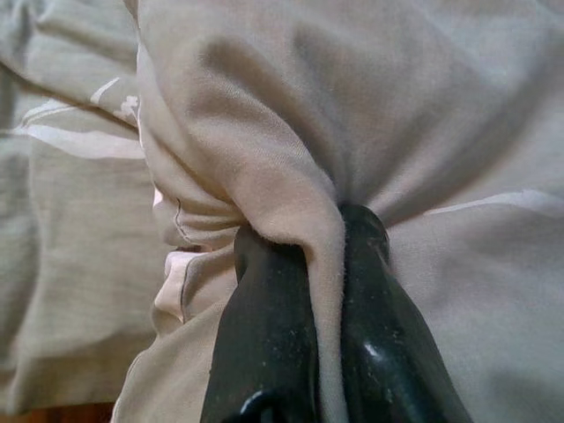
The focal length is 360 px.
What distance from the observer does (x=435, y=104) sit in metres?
0.098

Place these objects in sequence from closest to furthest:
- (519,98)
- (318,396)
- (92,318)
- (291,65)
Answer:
(318,396), (291,65), (519,98), (92,318)

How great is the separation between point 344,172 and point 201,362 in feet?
0.216

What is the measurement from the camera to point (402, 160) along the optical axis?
0.327 feet

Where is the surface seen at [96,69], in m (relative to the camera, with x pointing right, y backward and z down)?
(-0.127, -0.232, -0.094)

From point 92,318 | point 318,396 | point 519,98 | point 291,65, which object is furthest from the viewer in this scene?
point 92,318

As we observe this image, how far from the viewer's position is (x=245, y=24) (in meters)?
0.083

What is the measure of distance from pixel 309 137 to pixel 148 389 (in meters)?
0.090

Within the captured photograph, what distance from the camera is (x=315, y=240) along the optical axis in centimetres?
6.3

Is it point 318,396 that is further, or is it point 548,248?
point 548,248

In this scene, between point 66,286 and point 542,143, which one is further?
point 66,286

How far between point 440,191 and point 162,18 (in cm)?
9.0

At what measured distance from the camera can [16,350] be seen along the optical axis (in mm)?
223

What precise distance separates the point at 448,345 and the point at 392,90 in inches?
2.61

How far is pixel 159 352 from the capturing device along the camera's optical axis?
11.0 cm

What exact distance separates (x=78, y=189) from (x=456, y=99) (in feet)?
0.732

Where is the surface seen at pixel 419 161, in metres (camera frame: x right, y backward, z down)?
(0.037, -0.100, -0.014)

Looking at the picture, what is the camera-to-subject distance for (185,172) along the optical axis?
4.17 inches

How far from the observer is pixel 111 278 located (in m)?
0.223

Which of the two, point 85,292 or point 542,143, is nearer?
point 542,143

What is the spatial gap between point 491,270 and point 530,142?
0.044m

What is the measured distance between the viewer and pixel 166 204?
0.409 ft

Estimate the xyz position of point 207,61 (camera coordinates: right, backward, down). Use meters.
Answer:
(-0.017, -0.077, -0.033)
